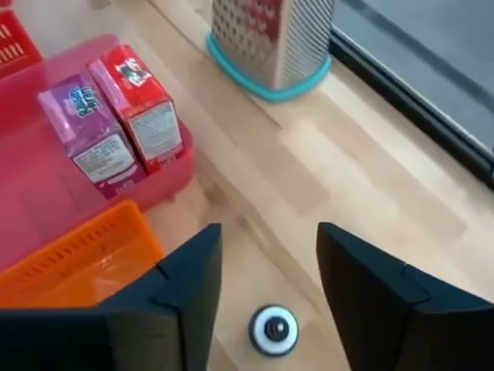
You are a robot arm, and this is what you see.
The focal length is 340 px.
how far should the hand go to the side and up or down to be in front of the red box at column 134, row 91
9.5cm to the left; 3.2cm up
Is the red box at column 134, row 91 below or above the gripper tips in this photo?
above
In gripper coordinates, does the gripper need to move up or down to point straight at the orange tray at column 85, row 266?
down
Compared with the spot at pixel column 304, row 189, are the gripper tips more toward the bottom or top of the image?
bottom
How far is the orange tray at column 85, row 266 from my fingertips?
about 26.7cm
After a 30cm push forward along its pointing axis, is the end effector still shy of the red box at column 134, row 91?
no
